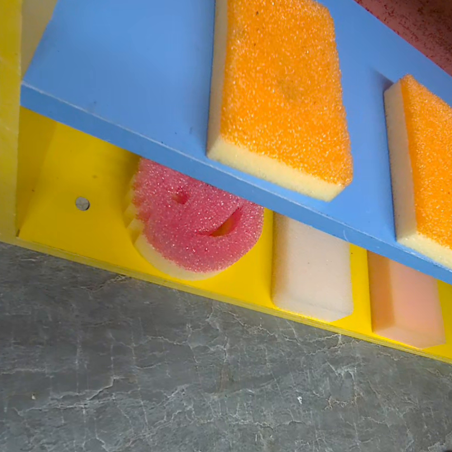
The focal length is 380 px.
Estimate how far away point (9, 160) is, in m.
0.172
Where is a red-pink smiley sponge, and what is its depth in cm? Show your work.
Pixel: (199, 223)
Edges: (134, 207), (245, 253)
Size in pixels = √((245 − 134)² + (253 − 207)²) = 120 px
Actual size ≈ 8.4 cm
Depth = focal length × actual size ÷ size in pixels = 380 × 8.4 ÷ 120 = 26.6 cm
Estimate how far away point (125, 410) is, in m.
0.250
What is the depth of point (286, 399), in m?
0.314
